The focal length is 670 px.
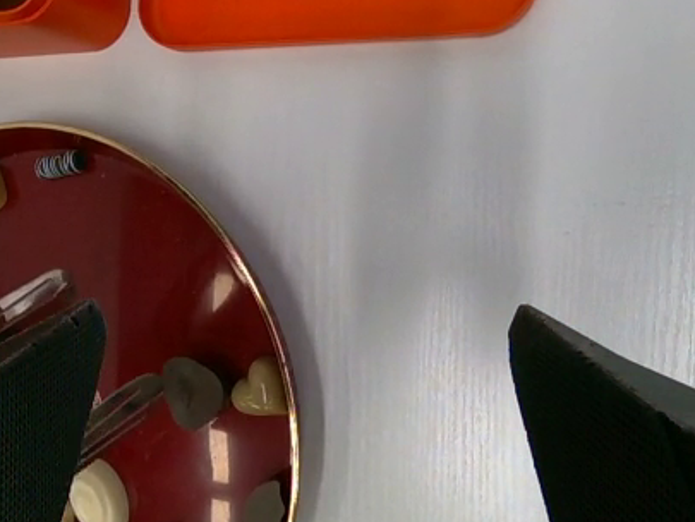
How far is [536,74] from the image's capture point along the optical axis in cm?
27.4

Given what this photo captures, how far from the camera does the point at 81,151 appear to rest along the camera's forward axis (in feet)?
1.086

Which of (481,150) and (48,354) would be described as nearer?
(48,354)

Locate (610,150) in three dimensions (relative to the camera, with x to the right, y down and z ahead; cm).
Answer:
(10.3, -4.4, 26.7)

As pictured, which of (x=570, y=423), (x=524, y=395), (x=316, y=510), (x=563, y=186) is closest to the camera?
(x=570, y=423)

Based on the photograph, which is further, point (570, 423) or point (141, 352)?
point (141, 352)

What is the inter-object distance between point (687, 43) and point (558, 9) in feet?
0.163

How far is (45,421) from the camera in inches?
4.53

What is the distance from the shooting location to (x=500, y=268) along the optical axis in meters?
0.281

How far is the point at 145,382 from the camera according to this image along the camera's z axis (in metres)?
0.327

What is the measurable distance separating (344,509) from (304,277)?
106mm

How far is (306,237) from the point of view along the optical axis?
306 mm

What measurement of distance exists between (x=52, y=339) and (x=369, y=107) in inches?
8.03

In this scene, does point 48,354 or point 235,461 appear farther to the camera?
point 235,461

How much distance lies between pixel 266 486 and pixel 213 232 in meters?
0.118

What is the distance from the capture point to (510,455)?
0.931 feet

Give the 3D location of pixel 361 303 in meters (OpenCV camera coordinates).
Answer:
(0.006, 0.018, 0.300)

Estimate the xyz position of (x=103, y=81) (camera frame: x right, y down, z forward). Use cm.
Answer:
(-12.5, -9.2, 33.5)

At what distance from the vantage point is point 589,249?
0.271 m

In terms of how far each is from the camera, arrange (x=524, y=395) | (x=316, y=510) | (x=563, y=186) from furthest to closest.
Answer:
1. (x=316, y=510)
2. (x=563, y=186)
3. (x=524, y=395)

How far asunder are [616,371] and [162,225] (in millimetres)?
258

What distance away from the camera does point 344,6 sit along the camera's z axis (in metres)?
0.294

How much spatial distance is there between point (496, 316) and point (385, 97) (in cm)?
10.5
